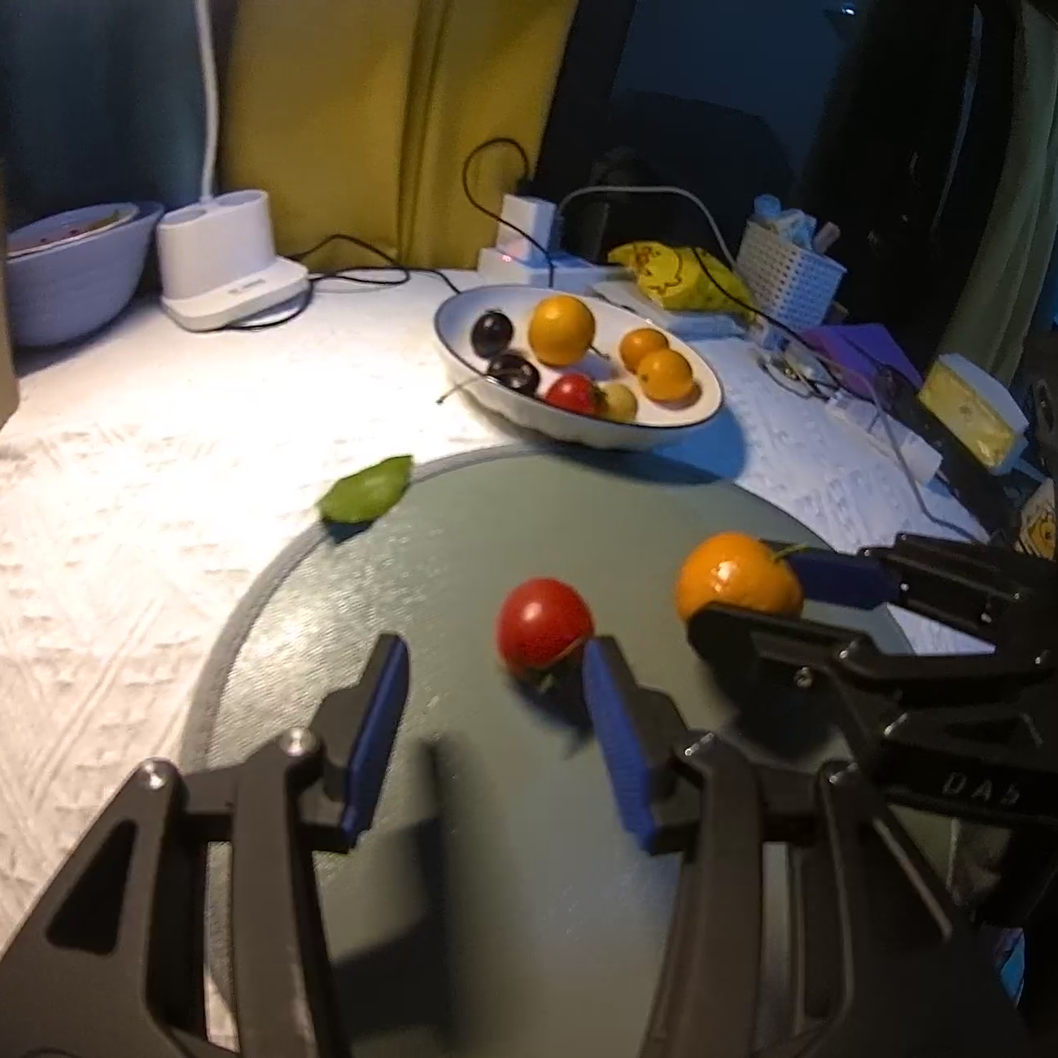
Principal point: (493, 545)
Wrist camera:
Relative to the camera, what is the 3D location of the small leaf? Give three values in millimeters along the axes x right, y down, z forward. -50, -13, 195
